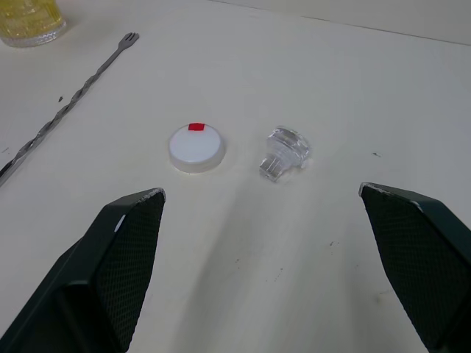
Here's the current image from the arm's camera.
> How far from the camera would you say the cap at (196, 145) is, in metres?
About 0.208 metres.
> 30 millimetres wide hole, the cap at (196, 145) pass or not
No.
